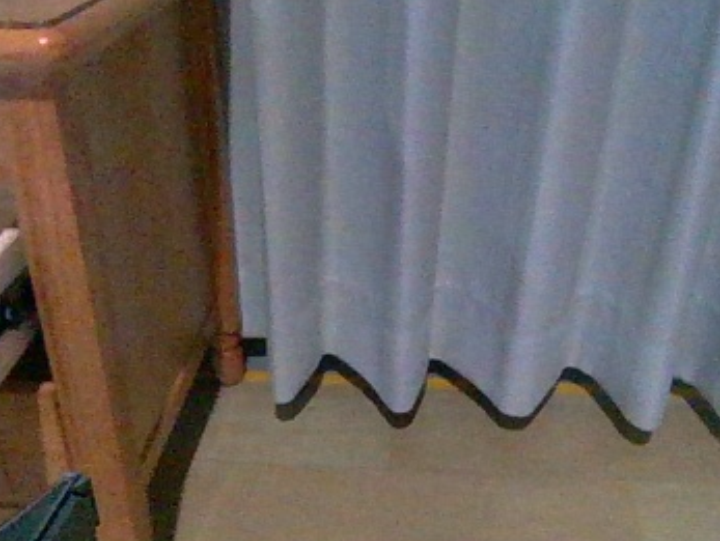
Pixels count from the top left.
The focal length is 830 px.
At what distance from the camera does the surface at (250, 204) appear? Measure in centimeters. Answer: Close to 88.0 cm.
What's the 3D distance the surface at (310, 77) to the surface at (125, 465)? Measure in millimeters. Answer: Looks like 400 mm.
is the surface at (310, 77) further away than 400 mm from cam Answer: yes
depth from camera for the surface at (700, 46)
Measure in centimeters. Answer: The depth is 74.9 cm.
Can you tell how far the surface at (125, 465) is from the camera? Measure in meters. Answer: Roughly 0.582 m.
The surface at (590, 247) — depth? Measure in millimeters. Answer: The surface at (590, 247) sits about 872 mm away.
